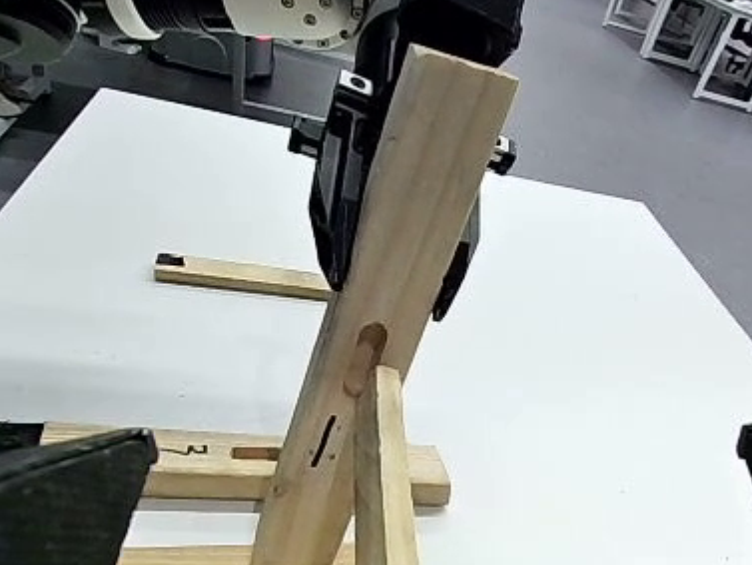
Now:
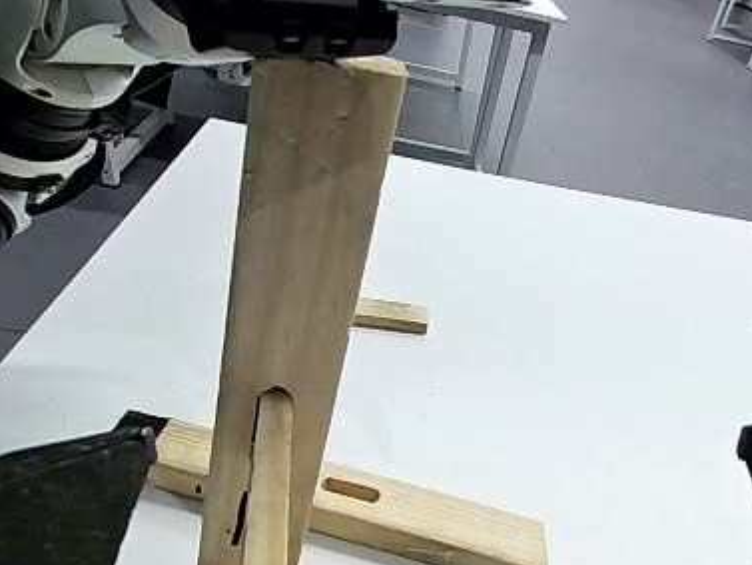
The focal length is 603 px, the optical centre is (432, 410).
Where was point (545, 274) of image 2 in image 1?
hidden
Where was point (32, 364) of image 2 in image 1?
out of view
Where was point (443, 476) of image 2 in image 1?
hidden
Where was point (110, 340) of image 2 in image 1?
[21, 309]
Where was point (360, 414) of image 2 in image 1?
[280, 375]
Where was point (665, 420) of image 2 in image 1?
[556, 375]
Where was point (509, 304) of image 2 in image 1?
hidden
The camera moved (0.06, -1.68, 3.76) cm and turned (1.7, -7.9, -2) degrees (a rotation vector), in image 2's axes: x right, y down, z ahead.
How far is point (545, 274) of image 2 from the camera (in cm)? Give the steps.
Same point in image 1: hidden, so can't triangulate
Depth by eye ≈ 58.5 cm
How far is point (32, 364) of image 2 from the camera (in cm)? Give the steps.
Same point in image 1: out of view, so can't triangulate
Depth by eye ≈ 38.1 cm
